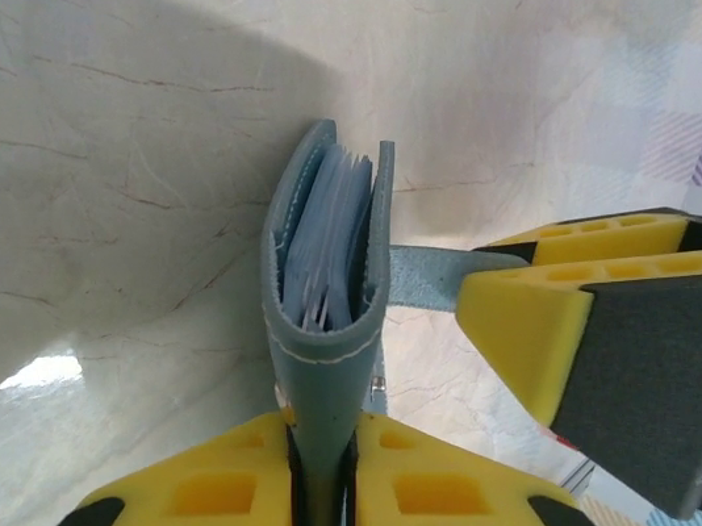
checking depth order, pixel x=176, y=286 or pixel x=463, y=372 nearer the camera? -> pixel x=176, y=286
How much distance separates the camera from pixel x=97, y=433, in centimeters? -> 10.7 cm
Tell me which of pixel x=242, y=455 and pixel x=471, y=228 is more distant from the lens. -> pixel x=471, y=228
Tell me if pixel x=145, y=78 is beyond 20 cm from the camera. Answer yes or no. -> no
